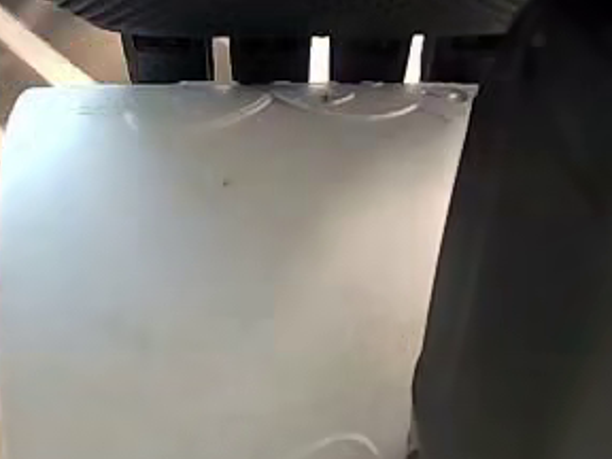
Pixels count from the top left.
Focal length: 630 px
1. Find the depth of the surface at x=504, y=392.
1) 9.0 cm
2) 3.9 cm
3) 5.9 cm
3
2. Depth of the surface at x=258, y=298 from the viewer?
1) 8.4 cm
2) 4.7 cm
1
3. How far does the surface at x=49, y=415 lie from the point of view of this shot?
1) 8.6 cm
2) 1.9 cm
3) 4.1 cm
1
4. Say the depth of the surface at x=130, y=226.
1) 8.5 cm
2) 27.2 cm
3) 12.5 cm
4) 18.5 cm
1
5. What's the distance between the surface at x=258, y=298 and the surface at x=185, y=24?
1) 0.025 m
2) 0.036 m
2
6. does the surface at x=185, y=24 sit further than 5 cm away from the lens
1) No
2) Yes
2
